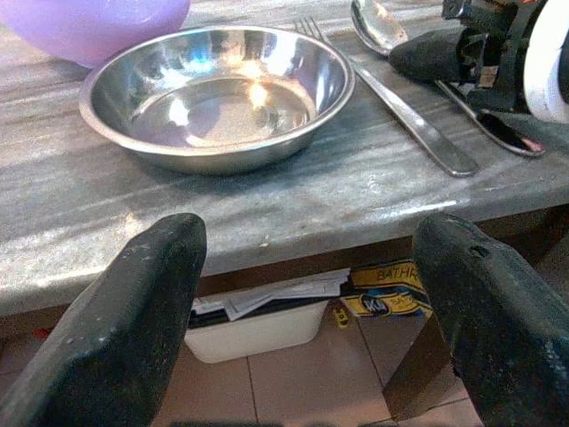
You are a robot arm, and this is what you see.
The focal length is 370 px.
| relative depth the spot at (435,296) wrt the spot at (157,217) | -80 mm. |
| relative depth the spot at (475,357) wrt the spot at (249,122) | -146 mm. |
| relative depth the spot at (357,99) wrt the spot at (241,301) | -400 mm. |
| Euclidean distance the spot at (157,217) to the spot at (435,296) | 126 mm. |
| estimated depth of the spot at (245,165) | 169 mm. |
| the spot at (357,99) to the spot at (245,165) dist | 106 mm. |
